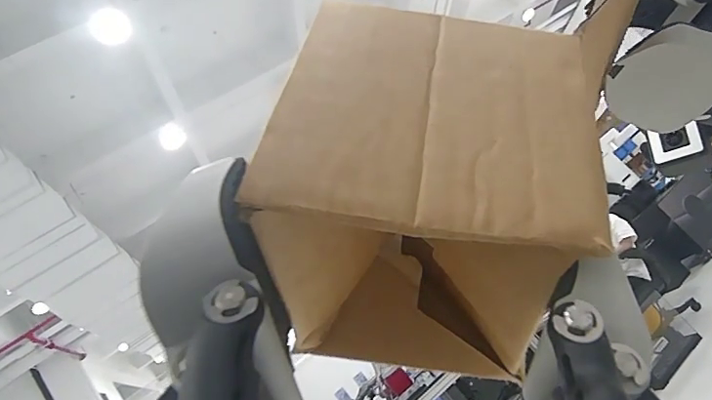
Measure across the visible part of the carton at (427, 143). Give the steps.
Actual size ≈ 8.4 cm
Endpoints: (270, 117), (604, 173)
Apparent size = √((604 − 270)² + (173 − 117)²) = 339 px
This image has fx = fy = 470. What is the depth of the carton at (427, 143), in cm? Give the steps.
Distance = focal length × actual size ÷ apparent size = 470 × 8.4 ÷ 339 = 11.6 cm
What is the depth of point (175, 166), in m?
4.80
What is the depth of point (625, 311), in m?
0.10
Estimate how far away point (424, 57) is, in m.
0.13
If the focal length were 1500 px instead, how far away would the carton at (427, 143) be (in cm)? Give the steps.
Distance = focal length × actual size ÷ apparent size = 1500 × 8.4 ÷ 339 = 37.2 cm
